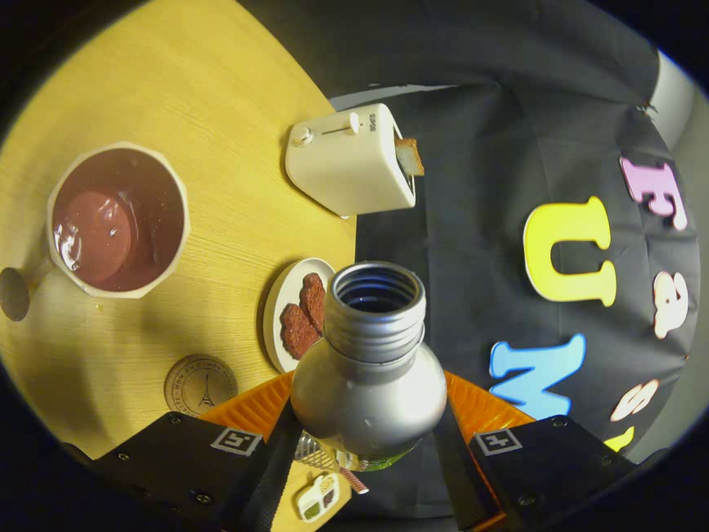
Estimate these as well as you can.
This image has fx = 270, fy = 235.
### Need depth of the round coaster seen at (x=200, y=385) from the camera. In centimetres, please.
20.1 centimetres

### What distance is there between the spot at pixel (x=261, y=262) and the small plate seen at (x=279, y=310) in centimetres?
7.2 centimetres

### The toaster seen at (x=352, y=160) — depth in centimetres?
33.3 centimetres

